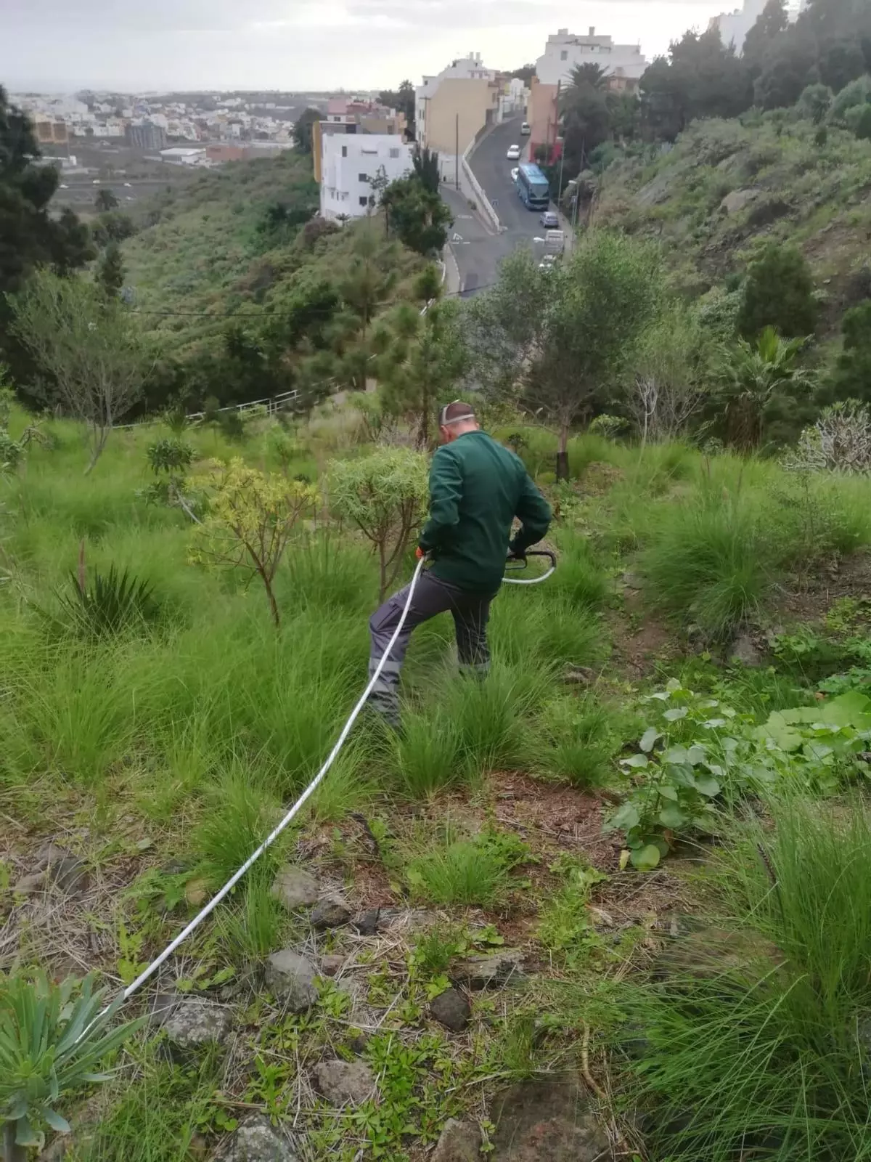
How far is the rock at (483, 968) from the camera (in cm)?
211.7
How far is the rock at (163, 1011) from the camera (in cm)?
205.5
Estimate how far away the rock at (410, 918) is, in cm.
231.2
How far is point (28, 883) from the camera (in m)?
2.475
